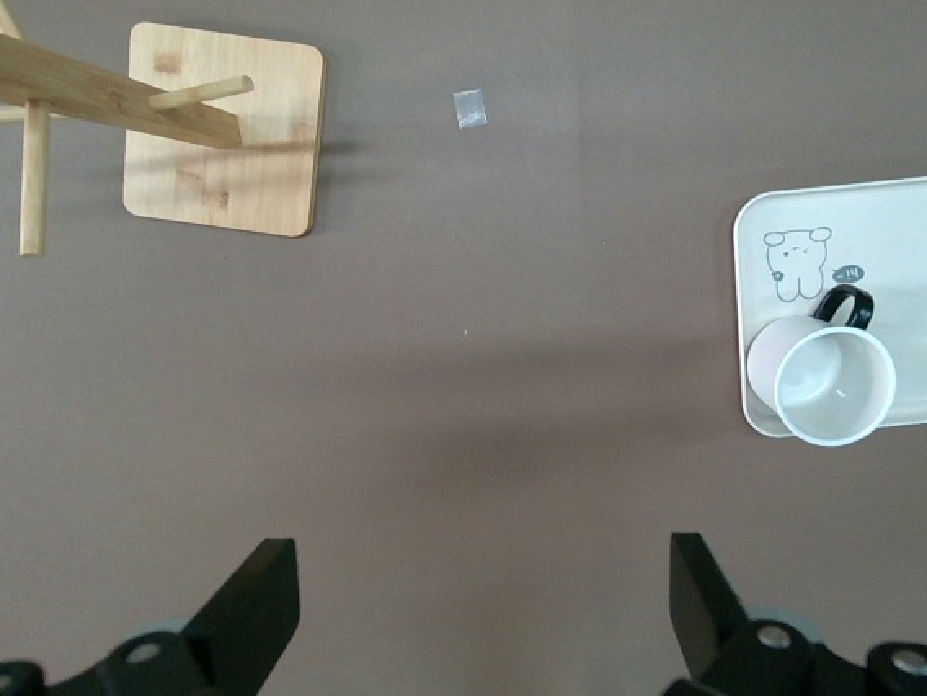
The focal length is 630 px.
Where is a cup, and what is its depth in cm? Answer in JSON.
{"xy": [824, 376], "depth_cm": 57.0}
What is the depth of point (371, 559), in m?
0.594
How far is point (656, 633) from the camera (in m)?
0.604
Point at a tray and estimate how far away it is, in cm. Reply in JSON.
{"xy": [904, 239], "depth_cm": 55.0}
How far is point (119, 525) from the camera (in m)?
0.590
